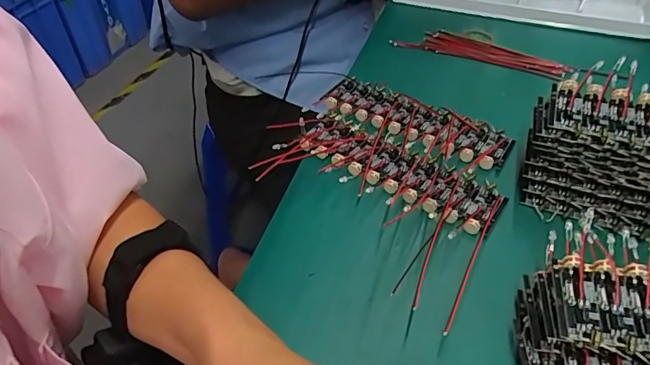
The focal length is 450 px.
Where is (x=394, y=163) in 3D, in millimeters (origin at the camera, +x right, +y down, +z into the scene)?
(53, -15, 348)

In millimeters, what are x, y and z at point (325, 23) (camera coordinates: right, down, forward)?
(1, -229, 648)

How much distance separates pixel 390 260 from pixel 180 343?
0.14 meters

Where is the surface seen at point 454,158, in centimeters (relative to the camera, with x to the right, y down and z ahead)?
(9.9, -1.8, 34.7)

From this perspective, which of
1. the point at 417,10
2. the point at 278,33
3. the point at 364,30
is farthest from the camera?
the point at 364,30

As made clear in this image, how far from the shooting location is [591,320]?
0.22 meters

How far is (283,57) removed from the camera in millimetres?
637

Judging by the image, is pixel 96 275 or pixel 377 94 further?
pixel 377 94

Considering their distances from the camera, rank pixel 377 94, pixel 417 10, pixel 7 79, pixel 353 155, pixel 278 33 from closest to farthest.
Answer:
1. pixel 7 79
2. pixel 353 155
3. pixel 377 94
4. pixel 417 10
5. pixel 278 33

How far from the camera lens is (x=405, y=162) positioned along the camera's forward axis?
1.139 ft

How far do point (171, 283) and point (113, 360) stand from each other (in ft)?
0.21

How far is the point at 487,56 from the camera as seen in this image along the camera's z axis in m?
0.46

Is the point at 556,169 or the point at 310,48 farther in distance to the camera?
the point at 310,48

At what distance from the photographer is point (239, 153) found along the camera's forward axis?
0.75 metres

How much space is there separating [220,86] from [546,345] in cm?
57.3

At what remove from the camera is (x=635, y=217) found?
30.0cm

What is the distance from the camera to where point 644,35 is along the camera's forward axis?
18.61 inches

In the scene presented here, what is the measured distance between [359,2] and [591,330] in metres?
0.56

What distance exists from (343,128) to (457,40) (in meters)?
0.20

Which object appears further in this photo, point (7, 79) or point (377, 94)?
point (377, 94)

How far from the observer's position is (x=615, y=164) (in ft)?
0.95

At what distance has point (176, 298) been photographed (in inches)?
8.71

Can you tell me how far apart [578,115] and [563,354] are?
150 mm
